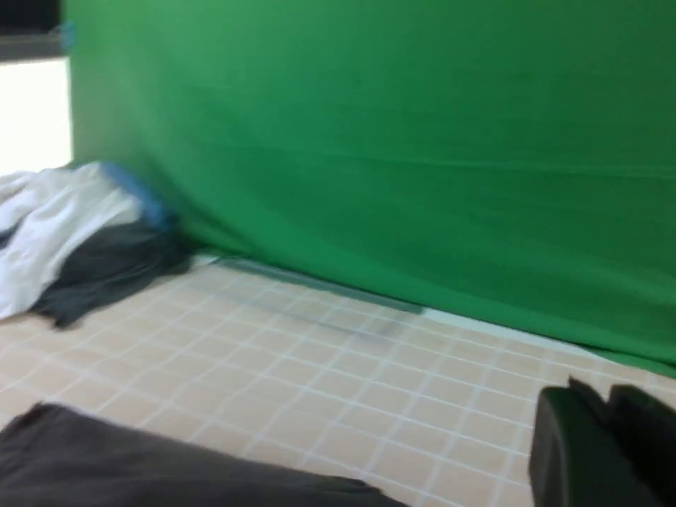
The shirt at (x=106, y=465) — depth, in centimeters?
It's 47.4 cm away.
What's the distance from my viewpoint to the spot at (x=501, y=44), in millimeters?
Looks like 616 mm.
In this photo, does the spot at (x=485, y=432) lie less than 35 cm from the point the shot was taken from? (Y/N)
N.
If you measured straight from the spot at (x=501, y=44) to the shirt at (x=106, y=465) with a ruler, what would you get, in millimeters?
Looks like 504 mm.
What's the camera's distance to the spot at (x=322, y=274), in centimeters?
81.3 cm, roughly.
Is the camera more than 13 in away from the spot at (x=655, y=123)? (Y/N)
Y.
